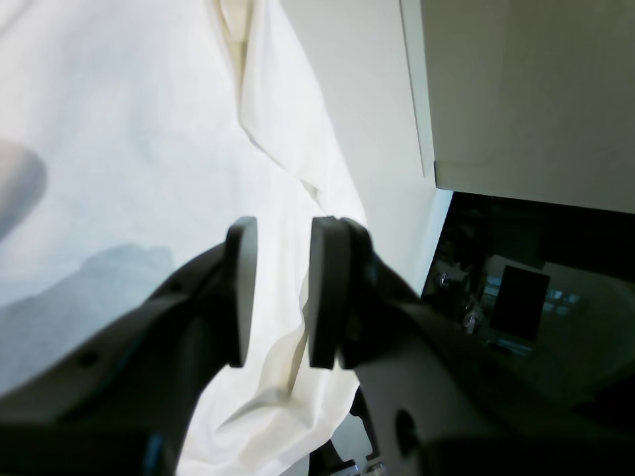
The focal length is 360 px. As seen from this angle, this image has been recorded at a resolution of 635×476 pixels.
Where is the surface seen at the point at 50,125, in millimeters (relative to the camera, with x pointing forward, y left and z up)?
(135, 105, 44)

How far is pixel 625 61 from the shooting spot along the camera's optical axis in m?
0.414

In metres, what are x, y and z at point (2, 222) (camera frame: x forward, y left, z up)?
(0.128, 0.118, 0.006)

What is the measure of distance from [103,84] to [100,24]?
24mm

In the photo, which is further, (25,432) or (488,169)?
(488,169)

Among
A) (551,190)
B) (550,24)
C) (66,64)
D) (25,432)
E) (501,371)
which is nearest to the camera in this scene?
(25,432)

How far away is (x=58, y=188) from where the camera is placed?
0.465 feet

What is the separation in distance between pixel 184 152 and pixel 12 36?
0.258 ft

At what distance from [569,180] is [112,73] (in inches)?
24.89

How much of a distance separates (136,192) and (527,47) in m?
0.481

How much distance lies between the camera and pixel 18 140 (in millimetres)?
127

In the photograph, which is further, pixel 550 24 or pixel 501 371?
pixel 550 24

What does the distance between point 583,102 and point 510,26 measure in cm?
13.9

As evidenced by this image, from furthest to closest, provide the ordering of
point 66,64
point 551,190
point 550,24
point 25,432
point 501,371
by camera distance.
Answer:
point 551,190
point 550,24
point 66,64
point 501,371
point 25,432

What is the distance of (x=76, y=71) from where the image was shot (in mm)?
139

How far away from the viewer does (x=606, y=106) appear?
1.516 ft

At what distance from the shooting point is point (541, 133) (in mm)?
529

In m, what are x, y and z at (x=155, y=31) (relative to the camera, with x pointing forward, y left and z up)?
(0.162, 0.075, 0.095)

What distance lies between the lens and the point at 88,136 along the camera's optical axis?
14.8 centimetres

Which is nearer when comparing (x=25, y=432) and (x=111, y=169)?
(x=25, y=432)

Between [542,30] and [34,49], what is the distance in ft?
1.617

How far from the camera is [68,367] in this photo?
58mm

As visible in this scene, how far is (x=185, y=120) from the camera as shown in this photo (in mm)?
181
